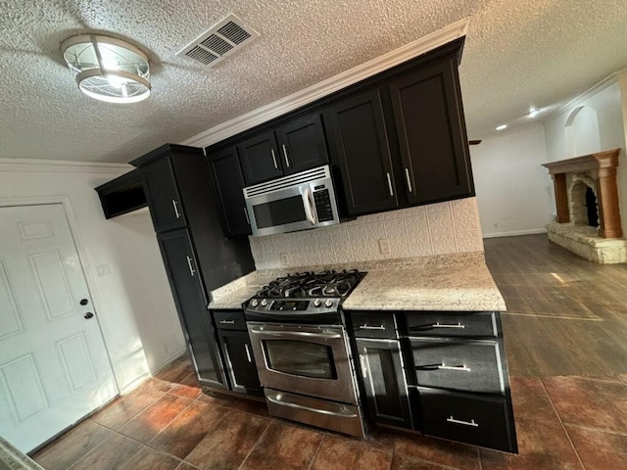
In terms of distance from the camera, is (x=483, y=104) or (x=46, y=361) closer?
(x=46, y=361)

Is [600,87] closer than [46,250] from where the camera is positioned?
No

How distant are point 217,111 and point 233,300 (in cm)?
156

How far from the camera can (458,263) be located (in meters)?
1.89

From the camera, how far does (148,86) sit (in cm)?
136

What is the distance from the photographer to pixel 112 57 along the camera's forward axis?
4.10 ft

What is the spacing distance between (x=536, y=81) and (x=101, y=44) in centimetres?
419

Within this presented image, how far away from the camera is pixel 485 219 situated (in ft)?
21.8

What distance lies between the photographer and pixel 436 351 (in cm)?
140

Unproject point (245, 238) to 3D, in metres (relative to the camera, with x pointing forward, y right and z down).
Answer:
(2.67, -0.70, 0.04)

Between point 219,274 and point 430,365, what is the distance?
1780 millimetres

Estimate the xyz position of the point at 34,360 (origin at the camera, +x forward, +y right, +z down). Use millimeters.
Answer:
(2223, -2391, 1080)

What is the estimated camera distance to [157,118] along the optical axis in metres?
2.06

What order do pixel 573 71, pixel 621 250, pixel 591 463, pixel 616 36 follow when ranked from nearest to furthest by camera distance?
pixel 591 463, pixel 616 36, pixel 573 71, pixel 621 250

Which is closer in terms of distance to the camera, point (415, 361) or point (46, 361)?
point (415, 361)

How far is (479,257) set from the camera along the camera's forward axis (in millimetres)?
1848

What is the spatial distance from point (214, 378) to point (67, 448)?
123cm

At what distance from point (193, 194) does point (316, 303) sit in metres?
1.40

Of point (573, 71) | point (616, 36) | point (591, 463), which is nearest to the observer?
point (591, 463)

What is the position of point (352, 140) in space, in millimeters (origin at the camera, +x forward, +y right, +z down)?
(1762, 263, -643)

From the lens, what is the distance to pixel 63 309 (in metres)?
2.44

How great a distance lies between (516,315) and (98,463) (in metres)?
3.96

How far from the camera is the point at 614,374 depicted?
1.83 m
